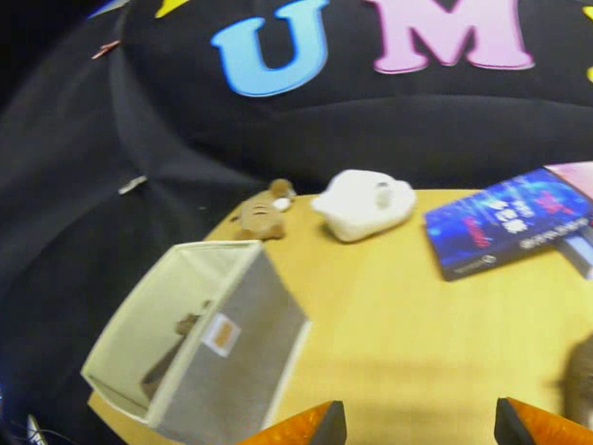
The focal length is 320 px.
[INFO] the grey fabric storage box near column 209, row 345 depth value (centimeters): 30
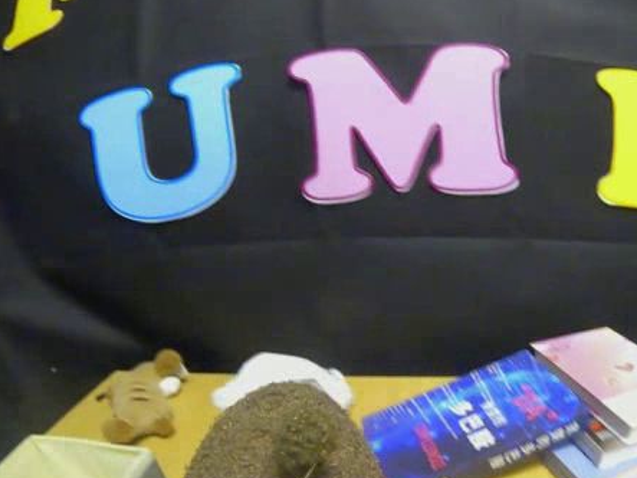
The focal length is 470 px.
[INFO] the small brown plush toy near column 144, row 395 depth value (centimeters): 72
